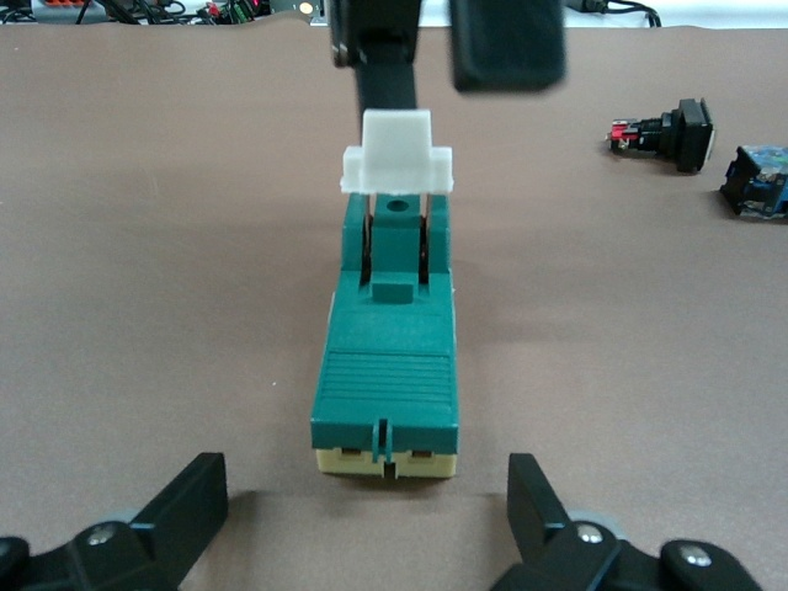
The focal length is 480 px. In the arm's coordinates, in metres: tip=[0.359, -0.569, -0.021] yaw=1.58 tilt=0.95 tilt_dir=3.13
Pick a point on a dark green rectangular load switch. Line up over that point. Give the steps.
Dark green rectangular load switch: pixel (388, 351)
Where the gripper would land: (367, 481)
Error right in the picture ≈ 0.008 m
Error up in the picture ≈ 0.021 m
Picture right, in the arm's axes = (cos(yaw), sin(yaw)) = (cos(1.58), sin(1.58)) = (-0.009, 1.000)
Picture up, in the arm's axes = (-sin(yaw), cos(yaw)) = (-1.000, -0.009)
Move = error right · picture right + error up · picture up = 0.008 · (-0.009, 1.000) + 0.021 · (-1.000, -0.009) = (-0.021, 0.008) m
Target = tip + move = (0.359, -0.569) + (-0.021, 0.008) = (0.338, -0.561) m
Length of the move = √((-0.021)² + 0.008²) = 0.022 m
Lined up before the move (within 0.02 m)? 0.022 ≥ 0.02, so no
